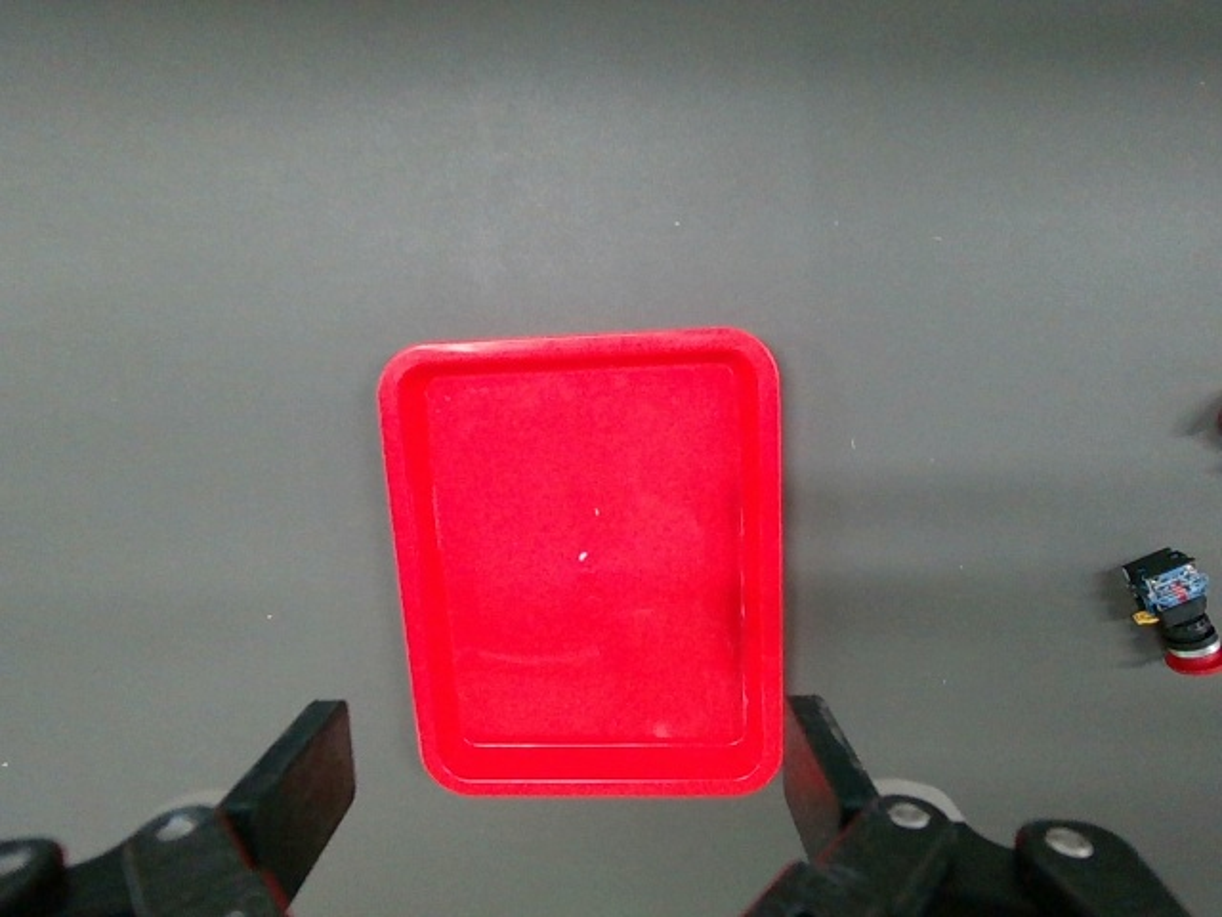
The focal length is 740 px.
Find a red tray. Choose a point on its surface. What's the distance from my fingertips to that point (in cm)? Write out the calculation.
Where the fingertips would meet: pixel (570, 746), depth: about 16.4 cm
Red tray: pixel (587, 482), depth: about 52.3 cm
Ahead = object depth - fingertip depth = 52.3 - 16.4 = 35.9 cm
Right of the fingertips: about -1.1 cm
Down from the fingertips: about -5.1 cm
Distance = sqrt(ahead^2 + right^2 + down^2) = sqrt(35.9^2 + (-1.1)^2 + (-5.1)^2) = 36.3 cm
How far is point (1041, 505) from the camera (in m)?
0.50
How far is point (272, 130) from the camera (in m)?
0.49
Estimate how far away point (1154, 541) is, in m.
0.50
